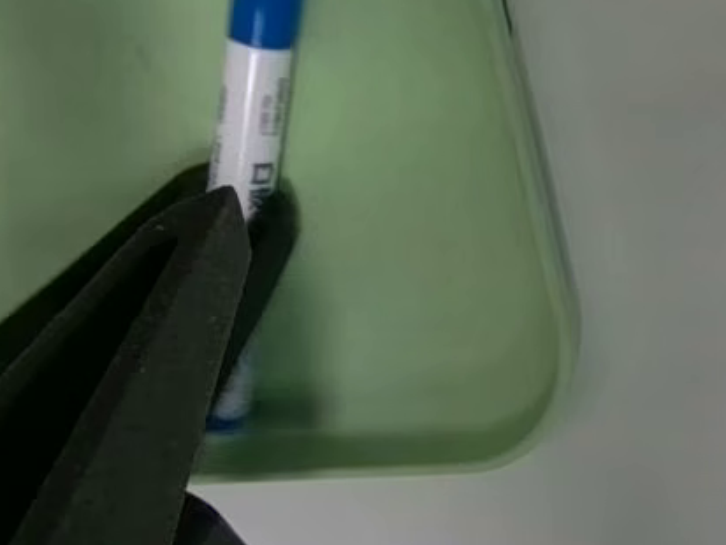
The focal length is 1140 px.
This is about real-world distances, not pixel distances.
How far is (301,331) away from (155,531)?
8.11 inches

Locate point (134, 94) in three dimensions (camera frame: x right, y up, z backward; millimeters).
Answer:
(-58, 47, -316)

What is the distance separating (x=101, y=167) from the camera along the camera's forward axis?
12.98 inches

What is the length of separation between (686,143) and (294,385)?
128mm

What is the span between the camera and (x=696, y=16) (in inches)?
9.07

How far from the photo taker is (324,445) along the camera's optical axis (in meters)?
0.313

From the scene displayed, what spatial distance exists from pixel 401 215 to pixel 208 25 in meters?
0.069

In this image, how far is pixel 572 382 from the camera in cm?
26.6

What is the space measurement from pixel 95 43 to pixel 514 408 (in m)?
0.147

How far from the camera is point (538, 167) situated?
255 millimetres

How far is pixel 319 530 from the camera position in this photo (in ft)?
1.069

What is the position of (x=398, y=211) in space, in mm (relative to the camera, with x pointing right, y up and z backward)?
(10, 15, -281)

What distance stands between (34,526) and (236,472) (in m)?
0.247

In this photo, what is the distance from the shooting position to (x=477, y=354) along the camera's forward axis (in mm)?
279

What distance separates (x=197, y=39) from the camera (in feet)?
0.983

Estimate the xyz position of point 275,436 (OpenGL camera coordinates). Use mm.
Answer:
(-22, -45, -322)

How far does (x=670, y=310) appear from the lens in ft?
0.822
